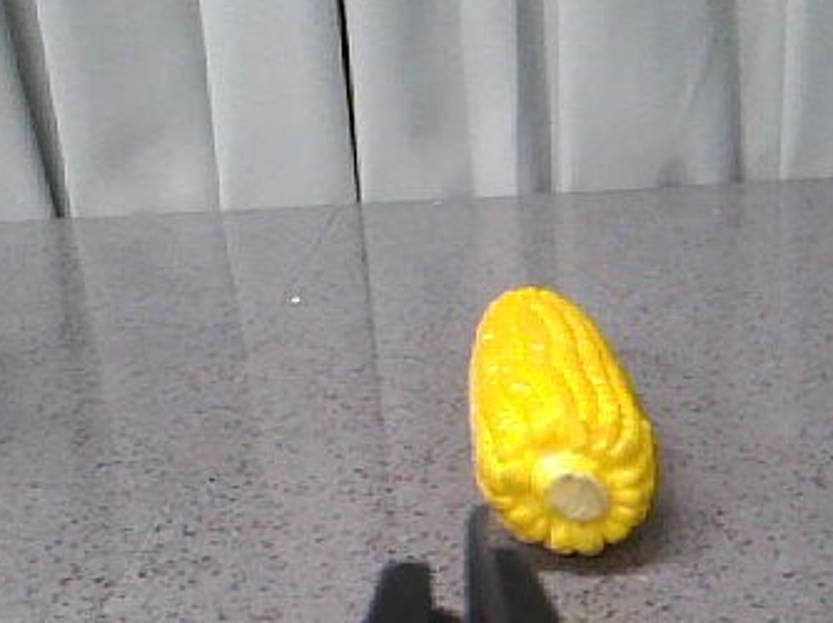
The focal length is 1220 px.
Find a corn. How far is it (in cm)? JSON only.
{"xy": [562, 437], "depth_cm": 33.0}
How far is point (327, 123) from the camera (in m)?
0.771
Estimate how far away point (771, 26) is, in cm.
73.6
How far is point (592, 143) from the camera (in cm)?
76.7
